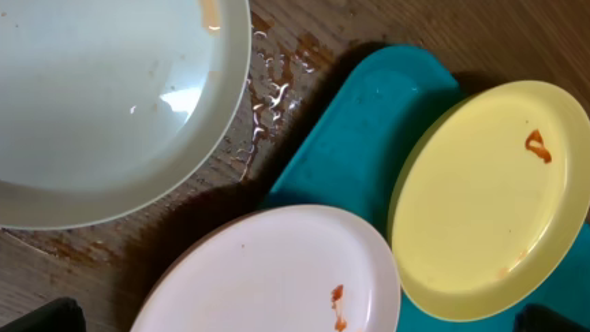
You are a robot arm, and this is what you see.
(1) How far away does point 160,194 sit from the point where this was shot?
Solution: Close to 225mm.
(2) Tell me by how much point 585,261 is farther from the camera than point 277,62.
Solution: Roughly 165mm farther from the camera.
(3) I want to know how far point 213,212 is from point 160,194.
Solution: About 42mm, straight-line.
(4) Compared with point 533,171, is point 213,212 closer to the camera?
Solution: Yes.
(5) Find the depth of point 459,271.
Solution: Its depth is about 339mm.
(6) What is the depth value of point 456,227?
Solution: I'd estimate 326mm.
(7) how far is it point 533,171 to point 277,62
Solution: It's about 218mm.
